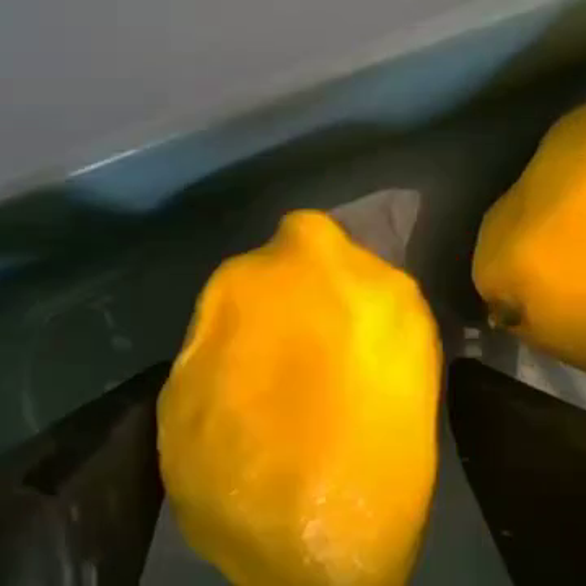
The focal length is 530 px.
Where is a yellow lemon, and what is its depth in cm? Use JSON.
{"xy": [298, 406], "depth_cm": 7.7}
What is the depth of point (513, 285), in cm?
9.3
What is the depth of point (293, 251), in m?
0.087
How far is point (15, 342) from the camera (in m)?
0.124
